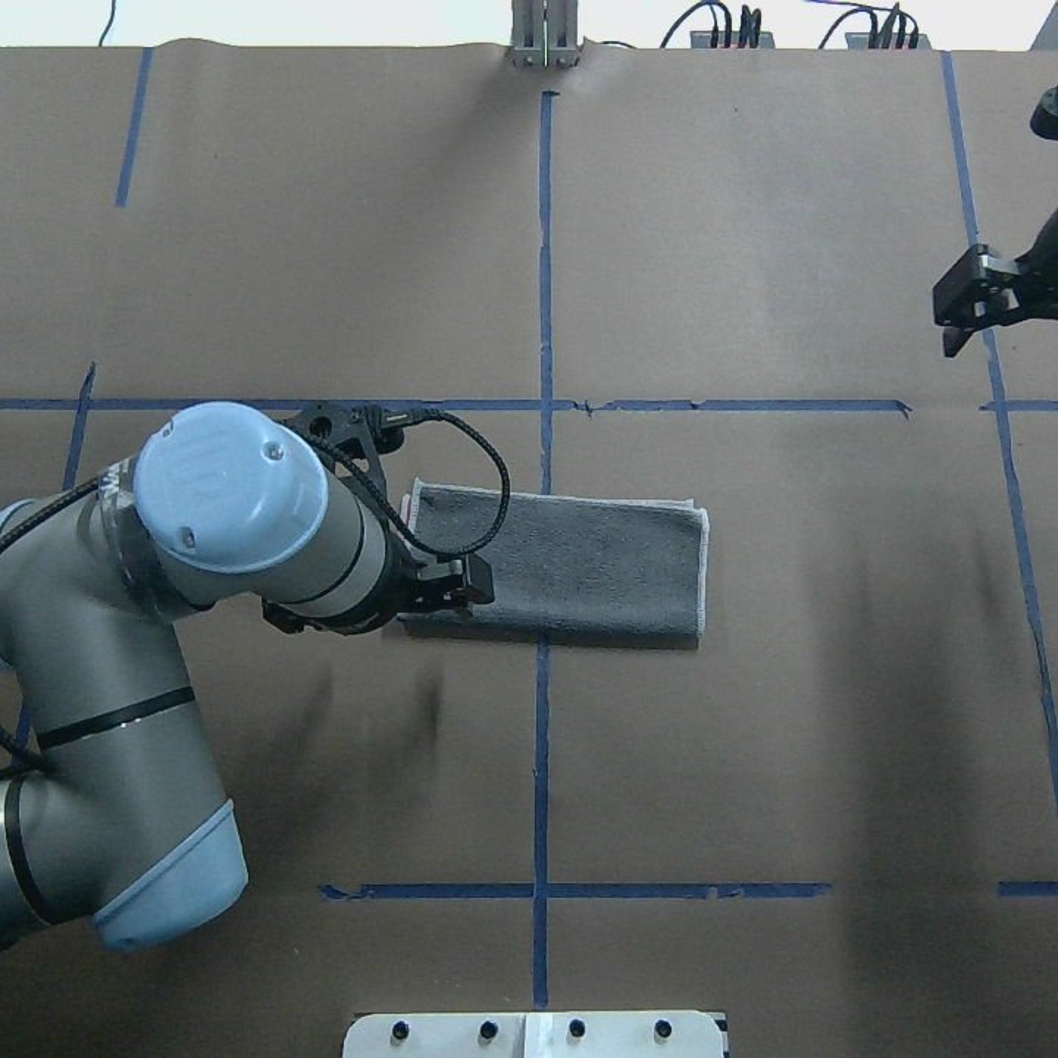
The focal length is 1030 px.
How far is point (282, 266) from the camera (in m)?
0.943
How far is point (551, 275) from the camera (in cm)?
94.2
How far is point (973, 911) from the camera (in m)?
0.756
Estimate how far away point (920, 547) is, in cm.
85.4
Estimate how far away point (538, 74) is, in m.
1.022
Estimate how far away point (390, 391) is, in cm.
89.9
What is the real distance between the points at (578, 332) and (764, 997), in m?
0.560
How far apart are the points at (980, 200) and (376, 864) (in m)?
0.803
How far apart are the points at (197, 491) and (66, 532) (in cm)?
7.7
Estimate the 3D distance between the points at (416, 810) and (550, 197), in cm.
57.2
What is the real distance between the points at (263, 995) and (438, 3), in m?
1.058
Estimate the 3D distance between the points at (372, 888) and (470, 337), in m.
0.472
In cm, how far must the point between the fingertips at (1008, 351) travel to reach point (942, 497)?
15.5
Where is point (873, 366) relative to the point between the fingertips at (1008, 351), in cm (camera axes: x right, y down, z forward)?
-5.1, -1.5, 16.2
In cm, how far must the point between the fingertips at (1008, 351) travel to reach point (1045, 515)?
17.6
